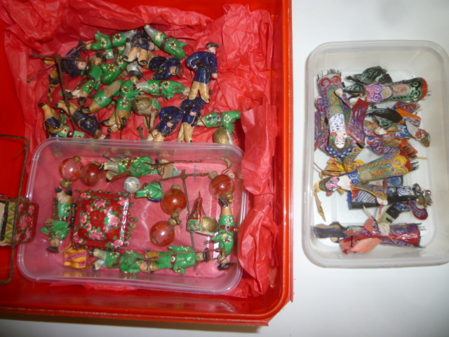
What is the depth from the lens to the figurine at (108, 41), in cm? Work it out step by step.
Edge pixels: (85, 46), (137, 29)
True span across the view ≈ 5.2 cm
Span in the image = √((137 - 85)² + (46 - 29)²) = 55 px
Focal length ≈ 380 px
Depth = focal length × true span / span in the image = 380 × 5.2 / 55 = 35.9 cm
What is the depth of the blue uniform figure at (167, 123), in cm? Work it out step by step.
Edge pixels: (175, 106), (157, 141)
True span across the view ≈ 3.6 cm
Span in the image = √((175 - 157)² + (141 - 106)²) = 39 px
Depth = focal length × true span / span in the image = 380 × 3.6 / 39 = 35.1 cm
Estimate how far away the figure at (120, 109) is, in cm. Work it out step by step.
Edge pixels: (134, 83), (109, 131)
True span across the view ≈ 5.0 cm
Span in the image = √((134 - 109)² + (131 - 83)²) = 54 px
Depth = focal length × true span / span in the image = 380 × 5.0 / 54 = 35.2 cm
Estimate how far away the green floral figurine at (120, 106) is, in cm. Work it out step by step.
Edge pixels: (134, 83), (109, 131)
True span across the view ≈ 5.0 cm
Span in the image = √((134 - 109)² + (131 - 83)²) = 54 px
Depth = focal length × true span / span in the image = 380 × 5.0 / 54 = 35.2 cm
